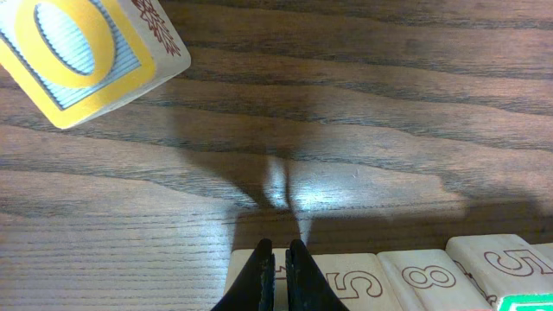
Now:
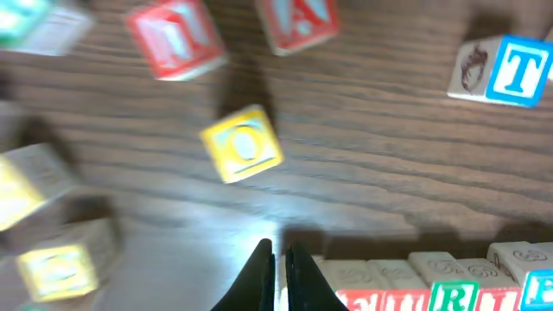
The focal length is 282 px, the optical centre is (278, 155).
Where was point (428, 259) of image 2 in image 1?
[483, 249]
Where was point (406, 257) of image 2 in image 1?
[444, 245]
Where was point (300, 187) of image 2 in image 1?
[248, 137]
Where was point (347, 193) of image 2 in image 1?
[335, 143]
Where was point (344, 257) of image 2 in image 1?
[338, 248]
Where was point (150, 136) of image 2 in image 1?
out of view
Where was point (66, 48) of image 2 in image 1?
out of view
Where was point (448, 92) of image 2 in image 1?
out of view
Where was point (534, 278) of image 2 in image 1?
out of view
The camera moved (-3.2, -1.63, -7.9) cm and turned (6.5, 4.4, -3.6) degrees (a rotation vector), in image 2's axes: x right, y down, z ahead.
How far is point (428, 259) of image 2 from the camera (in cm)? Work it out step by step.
Same point in image 1: (483, 249)
Lens distortion: small
Corrected for the turn = (483, 249) rotated by (-6.5, -4.4, 3.6) degrees = (453, 292)
Shift in y = 292 − 259 = 33 px
Pixels from centre = 292 − 155 = 137 px
Depth = (focal length × move down − pixels from centre × move ahead) / shift = (282 × (-1.63) − 137 × (-7.9)) / 33 = (-459.66 − (-1082.3)) / 33 = 622.64 / 33 = 18.9 cm
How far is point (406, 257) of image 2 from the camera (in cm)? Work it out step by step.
Same point in image 1: (444, 245)
Lens distortion: small
Corrected for the turn = (444, 245) rotated by (-6.5, -4.4, 3.6) degrees = (416, 287)
Shift in y = 287 − 257 = 30 px
Pixels from centre = 287 − 155 = 132 px
Depth = (focal length × move down − pixels from centre × move ahead) / shift = (282 × (-1.63) − 132 × (-7.9)) / 30 = (-459.66 − (-1042.8)) / 30 = 583.14 / 30 = 19.4 cm
